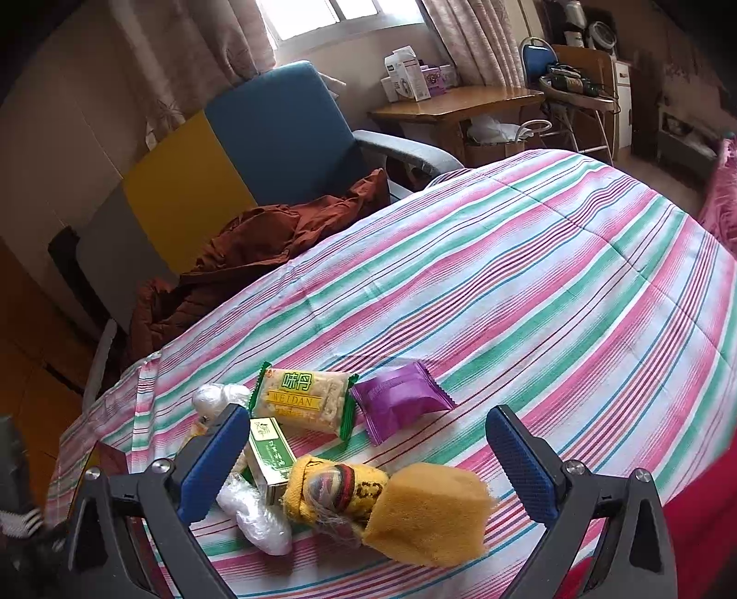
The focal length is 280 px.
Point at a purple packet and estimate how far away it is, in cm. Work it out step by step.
Pixel: (392, 400)
Endpoints: (364, 415), (434, 381)
Apparent span = sqrt((434 - 364)^2 + (415 - 381)^2) = 78 px
Real span ≈ 6.0 cm
Depth = focal length * real span / apparent span = 280 * 6.0 / 78 = 21.5 cm
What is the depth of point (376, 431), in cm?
19.6
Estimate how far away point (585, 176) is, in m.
0.316
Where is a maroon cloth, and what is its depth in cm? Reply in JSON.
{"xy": [265, 237], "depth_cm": 50.0}
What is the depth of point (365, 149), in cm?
84.1
